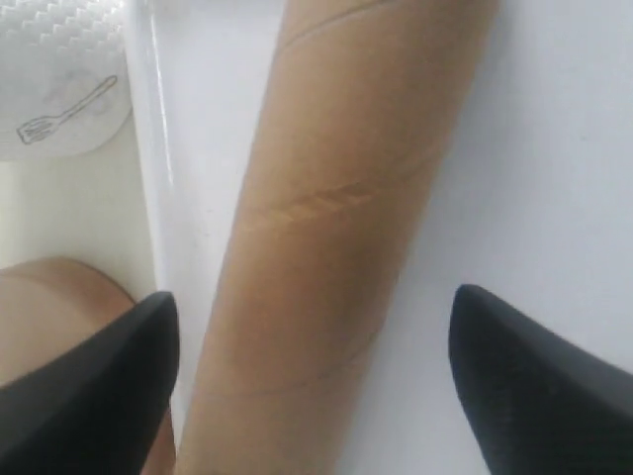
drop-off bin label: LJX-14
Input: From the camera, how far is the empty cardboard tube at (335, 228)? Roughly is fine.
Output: 11 cm.
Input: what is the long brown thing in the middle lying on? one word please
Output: tray
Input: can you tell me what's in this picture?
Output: a brown cardboard tube lies between two dark gripper fingers, with a white textured item printed with a fork and a rounded brown object off to the left.
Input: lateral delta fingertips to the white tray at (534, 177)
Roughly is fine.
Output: Right: 6 cm.
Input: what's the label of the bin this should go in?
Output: the bin label is LJX-14.
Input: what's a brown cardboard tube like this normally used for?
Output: it's normally used as a core for rolling up something like paper towels.
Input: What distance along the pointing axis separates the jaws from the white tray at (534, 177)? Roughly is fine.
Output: 3 cm.
